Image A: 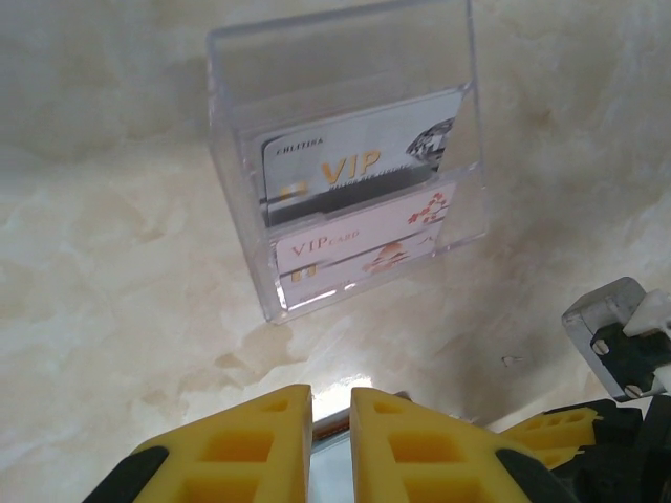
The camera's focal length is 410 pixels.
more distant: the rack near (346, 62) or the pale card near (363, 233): the rack
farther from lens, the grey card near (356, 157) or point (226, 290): point (226, 290)
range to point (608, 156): 27.5 cm
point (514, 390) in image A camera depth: 26.7 cm
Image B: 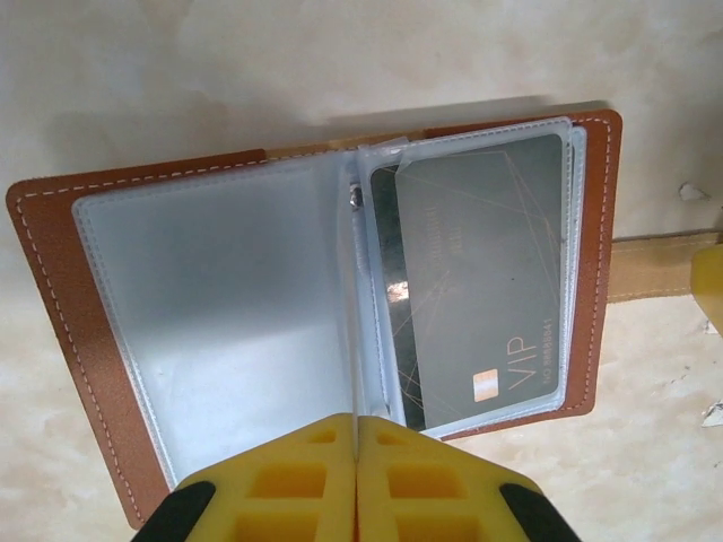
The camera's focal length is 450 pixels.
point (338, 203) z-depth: 11.7 cm
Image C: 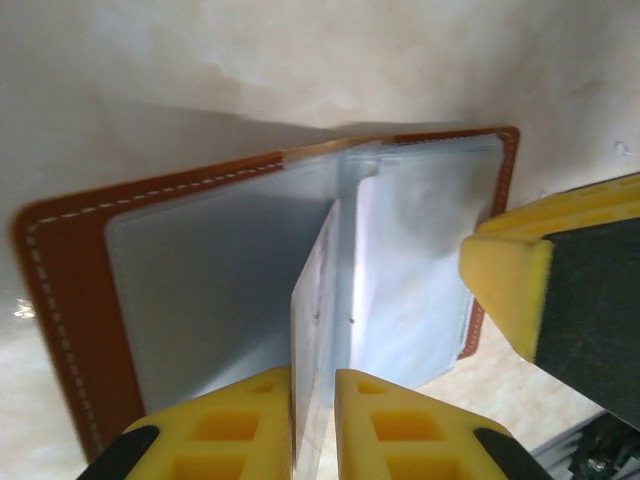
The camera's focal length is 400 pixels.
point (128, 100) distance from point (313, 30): 4.9 cm
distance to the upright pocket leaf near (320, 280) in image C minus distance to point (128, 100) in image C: 3.3 cm
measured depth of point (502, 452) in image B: 16.8 cm
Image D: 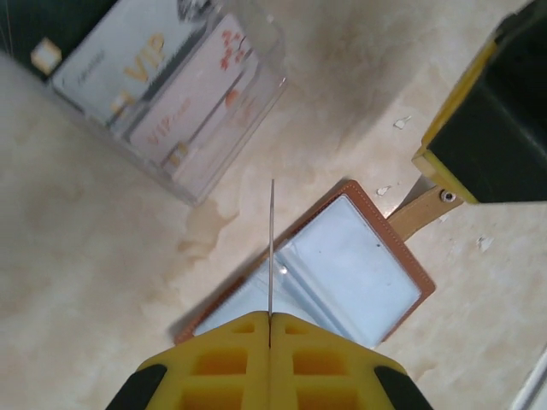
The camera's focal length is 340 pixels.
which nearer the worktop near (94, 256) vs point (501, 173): point (501, 173)
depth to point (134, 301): 20.7 cm
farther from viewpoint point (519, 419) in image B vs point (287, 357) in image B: point (519, 419) in image B
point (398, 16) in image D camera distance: 24.6 cm
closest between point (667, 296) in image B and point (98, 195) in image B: point (98, 195) in image B
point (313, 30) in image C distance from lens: 10.0 cm
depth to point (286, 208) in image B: 11.4 cm
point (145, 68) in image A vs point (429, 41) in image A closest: point (145, 68) in image A
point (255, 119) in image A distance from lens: 19.5 cm
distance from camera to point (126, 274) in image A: 18.3 cm
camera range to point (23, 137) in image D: 19.4 cm
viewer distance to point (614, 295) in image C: 9.0 cm
